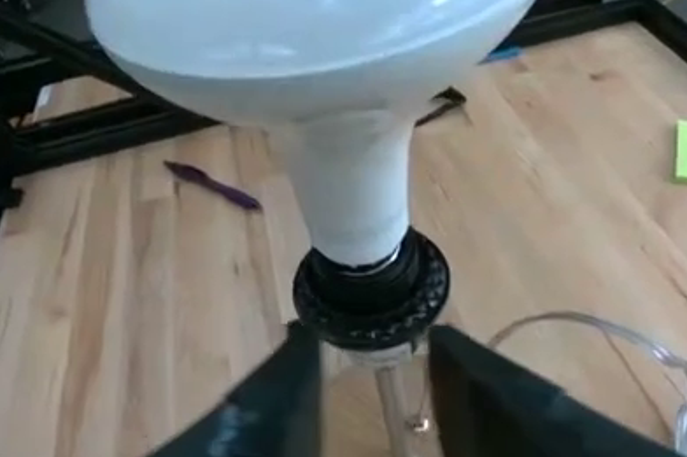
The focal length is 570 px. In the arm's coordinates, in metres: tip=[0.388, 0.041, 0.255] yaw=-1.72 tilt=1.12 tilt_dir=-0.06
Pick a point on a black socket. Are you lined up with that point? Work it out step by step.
Black socket: at (370, 291)
Spot straight below the gripper: below the picture
Gap right in the picture ≈ -0.007 m
Gap up in the picture ≈ 0.064 m
Picture right, in the arm's axes = (cos(yaw), sin(yaw)) = (cos(-1.72), sin(-1.72)) = (-0.149, -0.989)
Picture up, in the arm's axes = (-sin(yaw), cos(yaw)) = (0.989, -0.149)
Move = gap right · picture right + gap up · picture up = -0.007 · (-0.149, -0.989) + 0.064 · (0.989, -0.149) = (0.064, -0.003) m
Goal = tip + move = (0.388, 0.041) + (0.064, -0.003) = (0.452, 0.038) m
Length of the move = √(0.064² + (-0.003)²) = 0.064 m
Lined up (within 0.02 m)? 0.064 ≥ 0.02, so no
